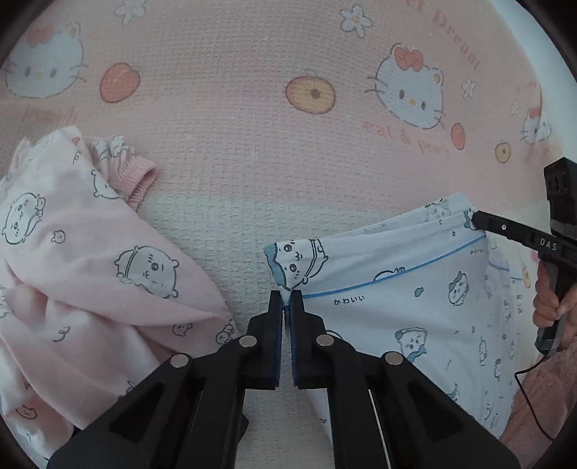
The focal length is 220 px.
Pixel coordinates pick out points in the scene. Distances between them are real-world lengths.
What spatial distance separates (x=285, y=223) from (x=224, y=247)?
2.22 inches

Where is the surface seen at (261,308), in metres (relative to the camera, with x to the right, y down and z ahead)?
(-0.017, 0.052, 0.162)

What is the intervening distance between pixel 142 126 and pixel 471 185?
1.729 ft

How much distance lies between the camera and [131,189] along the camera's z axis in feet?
0.512

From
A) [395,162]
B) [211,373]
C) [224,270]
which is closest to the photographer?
[211,373]

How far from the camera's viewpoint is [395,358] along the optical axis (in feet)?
0.202

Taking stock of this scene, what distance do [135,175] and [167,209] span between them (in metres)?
0.048

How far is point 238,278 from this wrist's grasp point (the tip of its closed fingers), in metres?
0.050

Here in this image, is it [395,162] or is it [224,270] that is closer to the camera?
[224,270]

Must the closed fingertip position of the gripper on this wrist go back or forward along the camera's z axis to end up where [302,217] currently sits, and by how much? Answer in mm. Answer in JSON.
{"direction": "forward", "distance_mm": 68}

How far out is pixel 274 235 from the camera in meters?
0.186

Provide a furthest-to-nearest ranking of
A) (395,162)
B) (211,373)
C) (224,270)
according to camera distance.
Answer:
(395,162)
(224,270)
(211,373)

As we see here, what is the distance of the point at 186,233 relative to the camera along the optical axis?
0.548 ft

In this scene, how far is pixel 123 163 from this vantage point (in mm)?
160

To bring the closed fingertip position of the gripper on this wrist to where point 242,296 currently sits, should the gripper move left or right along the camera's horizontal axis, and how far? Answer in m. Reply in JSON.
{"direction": "left", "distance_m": 0.031}

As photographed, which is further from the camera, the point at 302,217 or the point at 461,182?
the point at 461,182

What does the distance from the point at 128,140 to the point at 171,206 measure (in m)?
0.094

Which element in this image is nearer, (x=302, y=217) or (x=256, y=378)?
(x=256, y=378)

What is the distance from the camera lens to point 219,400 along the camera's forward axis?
4.7cm

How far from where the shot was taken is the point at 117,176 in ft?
0.511

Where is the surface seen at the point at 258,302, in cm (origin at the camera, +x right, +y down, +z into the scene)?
(-1.9, 4.8, 16.3)

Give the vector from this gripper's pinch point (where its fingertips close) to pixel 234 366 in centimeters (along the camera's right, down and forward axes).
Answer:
(-1.5, 0.5, -7.0)

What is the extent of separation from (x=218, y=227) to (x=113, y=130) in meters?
0.164

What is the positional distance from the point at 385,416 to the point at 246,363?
0.164 ft

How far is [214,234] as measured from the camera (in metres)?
0.173

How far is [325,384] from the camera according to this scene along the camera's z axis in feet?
0.201

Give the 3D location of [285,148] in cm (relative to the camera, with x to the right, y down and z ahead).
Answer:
(0.1, -9.2, 21.3)
